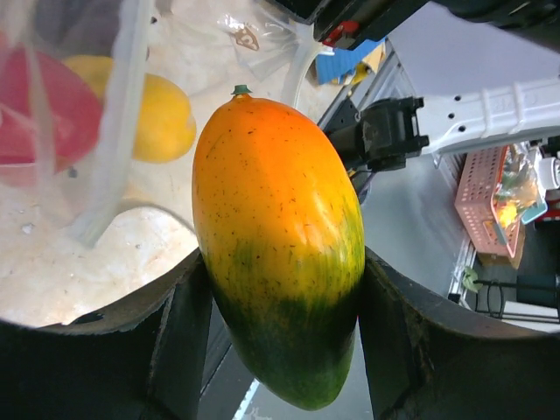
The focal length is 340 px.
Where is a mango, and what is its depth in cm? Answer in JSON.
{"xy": [277, 253], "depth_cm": 9.6}
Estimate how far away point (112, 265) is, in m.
0.315
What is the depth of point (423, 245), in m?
0.710
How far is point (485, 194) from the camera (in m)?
0.759
